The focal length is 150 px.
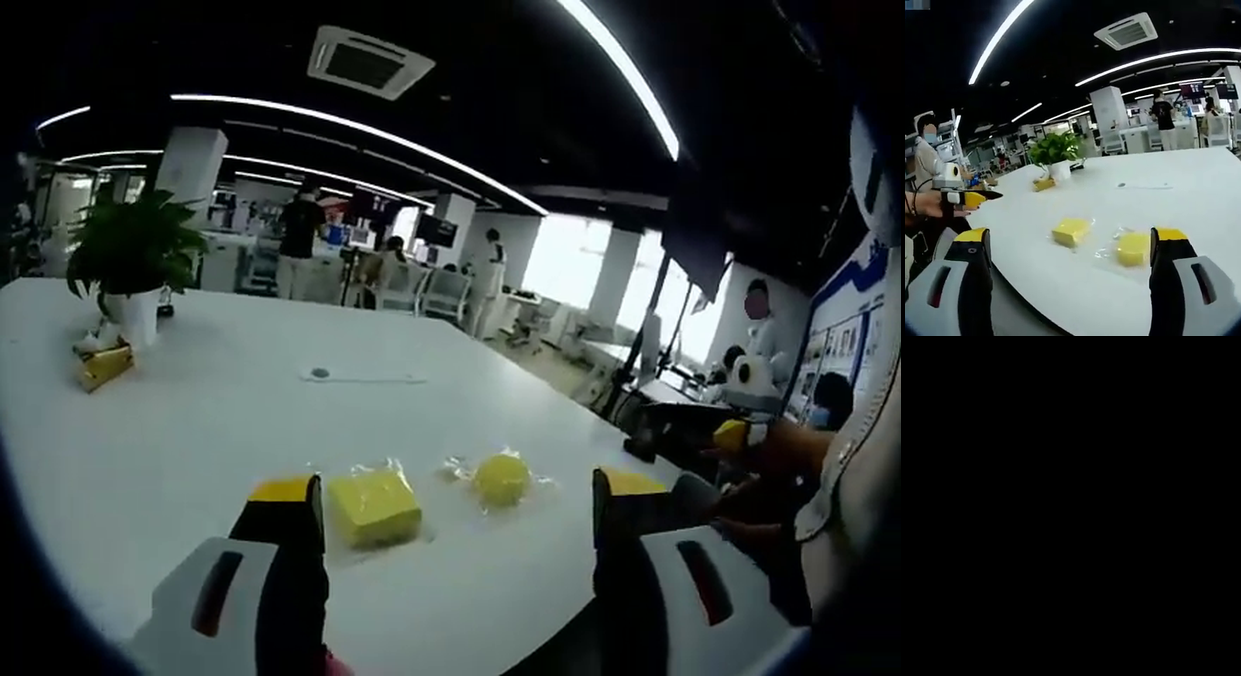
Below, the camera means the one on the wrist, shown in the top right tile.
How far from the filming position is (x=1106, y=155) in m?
3.800

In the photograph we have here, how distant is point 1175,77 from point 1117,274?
708.2 centimetres

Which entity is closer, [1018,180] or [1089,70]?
[1018,180]

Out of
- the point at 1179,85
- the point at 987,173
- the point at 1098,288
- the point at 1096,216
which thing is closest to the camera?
the point at 1098,288

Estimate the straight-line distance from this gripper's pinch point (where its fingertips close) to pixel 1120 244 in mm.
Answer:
219

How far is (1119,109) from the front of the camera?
494.4cm

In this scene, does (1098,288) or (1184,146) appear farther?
(1184,146)

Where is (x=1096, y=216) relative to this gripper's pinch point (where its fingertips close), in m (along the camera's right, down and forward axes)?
(0.073, 0.116, 0.361)

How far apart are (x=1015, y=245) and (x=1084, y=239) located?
9.17 inches

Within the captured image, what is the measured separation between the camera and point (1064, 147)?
0.927 meters

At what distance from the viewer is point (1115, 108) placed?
16.134 ft

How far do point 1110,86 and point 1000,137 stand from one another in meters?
4.797

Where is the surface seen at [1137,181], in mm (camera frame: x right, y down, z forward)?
(307, 66, 659)

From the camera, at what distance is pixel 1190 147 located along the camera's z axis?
7.648 feet

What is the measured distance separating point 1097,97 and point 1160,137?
3.179m

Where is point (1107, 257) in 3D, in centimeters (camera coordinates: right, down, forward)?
(8.4, 21.4, 30.1)

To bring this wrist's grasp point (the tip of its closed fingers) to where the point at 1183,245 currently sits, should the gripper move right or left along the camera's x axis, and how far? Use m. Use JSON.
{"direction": "right", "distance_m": 0.057}

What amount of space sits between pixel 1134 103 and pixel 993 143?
6.169 meters

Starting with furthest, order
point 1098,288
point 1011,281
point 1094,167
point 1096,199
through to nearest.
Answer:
point 1094,167 → point 1096,199 → point 1011,281 → point 1098,288

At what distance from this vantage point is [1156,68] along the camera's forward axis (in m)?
3.750

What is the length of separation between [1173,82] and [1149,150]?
421.8 cm

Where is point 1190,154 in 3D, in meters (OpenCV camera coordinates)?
(0.779, -0.086, 0.750)

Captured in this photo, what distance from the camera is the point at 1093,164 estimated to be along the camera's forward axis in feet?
3.972

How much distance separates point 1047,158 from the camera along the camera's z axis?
3.061ft

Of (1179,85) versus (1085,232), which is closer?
(1085,232)

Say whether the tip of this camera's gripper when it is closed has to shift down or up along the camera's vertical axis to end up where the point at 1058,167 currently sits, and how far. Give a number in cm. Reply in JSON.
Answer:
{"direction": "up", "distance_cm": 6.0}

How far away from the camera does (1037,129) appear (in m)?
5.666
